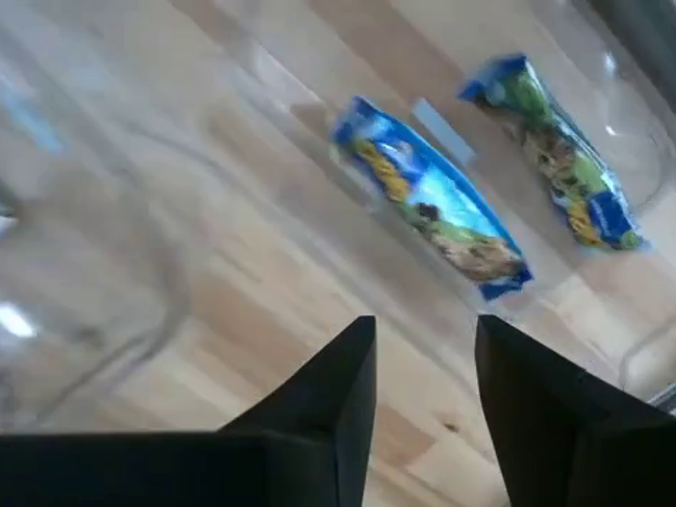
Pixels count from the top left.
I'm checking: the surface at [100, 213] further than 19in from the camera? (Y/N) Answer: N
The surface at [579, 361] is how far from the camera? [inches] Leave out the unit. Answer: 11
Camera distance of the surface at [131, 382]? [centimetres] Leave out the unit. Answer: 30
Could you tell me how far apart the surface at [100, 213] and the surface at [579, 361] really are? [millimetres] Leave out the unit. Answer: 302
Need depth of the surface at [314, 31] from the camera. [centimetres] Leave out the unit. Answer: 22
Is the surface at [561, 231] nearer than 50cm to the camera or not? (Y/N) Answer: Y
